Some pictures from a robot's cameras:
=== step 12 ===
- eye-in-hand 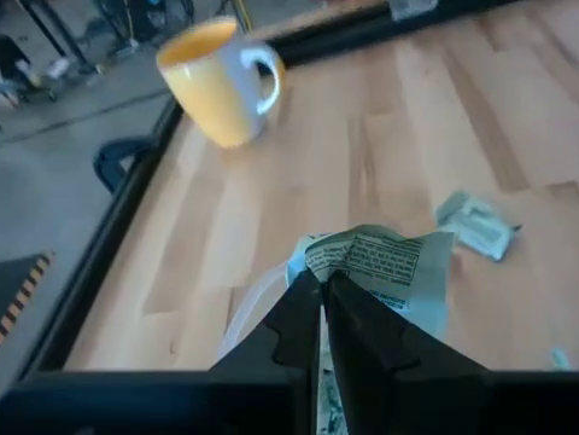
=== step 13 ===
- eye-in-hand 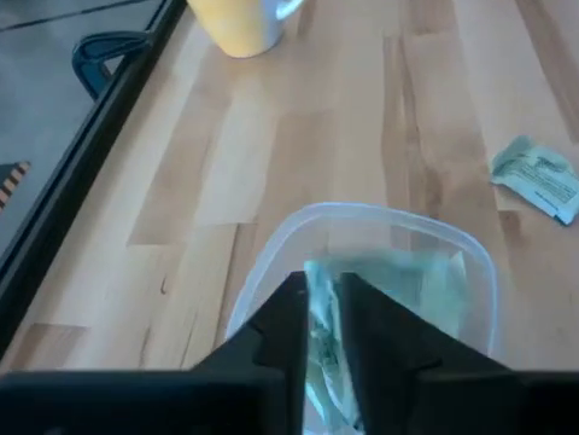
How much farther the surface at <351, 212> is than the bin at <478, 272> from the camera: 3.8 cm.
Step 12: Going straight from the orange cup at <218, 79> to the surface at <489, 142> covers 23.0 cm.
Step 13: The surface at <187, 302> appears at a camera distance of 21.3 cm.
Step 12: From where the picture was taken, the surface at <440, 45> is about 41.3 cm away.
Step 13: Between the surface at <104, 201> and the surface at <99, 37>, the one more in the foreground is the surface at <104, 201>.
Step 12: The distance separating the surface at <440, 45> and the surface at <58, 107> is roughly 406.8 cm.
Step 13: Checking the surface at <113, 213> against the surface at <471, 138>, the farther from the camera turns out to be the surface at <113, 213>.
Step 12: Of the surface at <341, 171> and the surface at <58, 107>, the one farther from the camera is the surface at <58, 107>.
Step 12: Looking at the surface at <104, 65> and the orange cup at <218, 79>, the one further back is the surface at <104, 65>.
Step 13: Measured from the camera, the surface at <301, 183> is 24.5 cm away.
